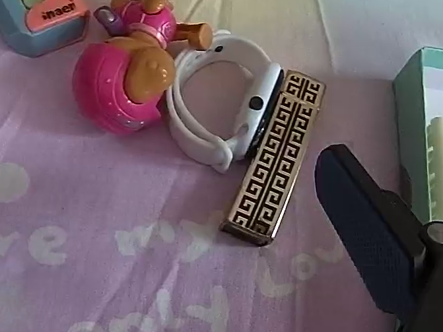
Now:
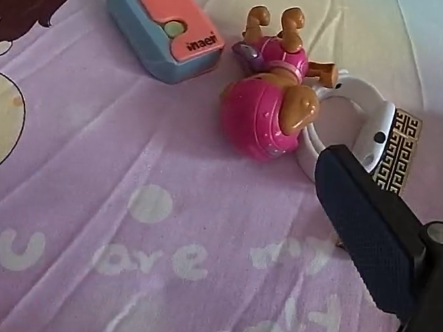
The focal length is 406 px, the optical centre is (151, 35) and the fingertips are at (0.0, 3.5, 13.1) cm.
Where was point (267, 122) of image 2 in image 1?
[109, 89]
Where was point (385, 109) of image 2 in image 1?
[267, 71]
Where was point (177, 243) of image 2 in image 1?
[34, 225]
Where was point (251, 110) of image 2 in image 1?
[93, 76]
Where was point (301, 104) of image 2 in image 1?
[147, 67]
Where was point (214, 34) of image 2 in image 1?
[73, 1]
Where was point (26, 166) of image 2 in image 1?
out of view
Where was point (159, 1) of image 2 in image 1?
out of view
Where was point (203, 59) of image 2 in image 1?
[62, 28]
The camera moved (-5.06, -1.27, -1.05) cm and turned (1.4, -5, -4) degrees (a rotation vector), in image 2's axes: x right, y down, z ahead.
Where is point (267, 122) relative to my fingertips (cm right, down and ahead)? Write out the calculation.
Match in image 1: (109, 89)
Lens distortion: small
Without the rotation = (109, 89) rotated by (-1.4, 5, 4) degrees = (140, 97)
Parallax in x = 140 - 267 = -127 px
Pixels from centre = 140 - 151 = -11 px
Depth = (focal length · move right - pixels from centre · move ahead) / parallax = (406 · (-5.06) - (-11) · (-1.05)) / (-127) = (-2054.36 - 11.55) / (-127) = -2065.91 / (-127) = 16.3 cm
Right of the camera ≈ 4.8 cm
Down from the camera ≈ 3.6 cm
From the fingertips = (right, down, depth) - fingertips = (4.8, 3.6, 16.3) - (0.0, 3.5, 13.1) = (4.8, 0.1, 3.2) cm
Would the fingertips close on that exact spot? no
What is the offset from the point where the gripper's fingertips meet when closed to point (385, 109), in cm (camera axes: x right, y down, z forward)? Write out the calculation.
Match in image 1: (267, 71)
Lens distortion: too large to triangulate
Depth ≈ 16.6 cm
Right of the camera ≈ 11.0 cm
Down from the camera ≈ 3.5 cm
From the fingertips = (right, down, depth) - fingertips = (11.0, 3.5, 16.6) - (0.0, 3.5, 13.1) = (11.0, 0.0, 3.5) cm
Would the fingertips close on that exact spot? no
